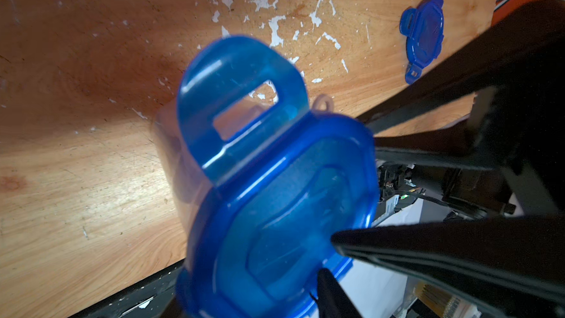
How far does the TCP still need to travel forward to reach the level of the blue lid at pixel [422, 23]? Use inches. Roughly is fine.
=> 12 in
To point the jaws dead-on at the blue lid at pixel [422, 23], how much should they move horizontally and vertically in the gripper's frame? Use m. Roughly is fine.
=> right: 0.23 m / up: 0.11 m
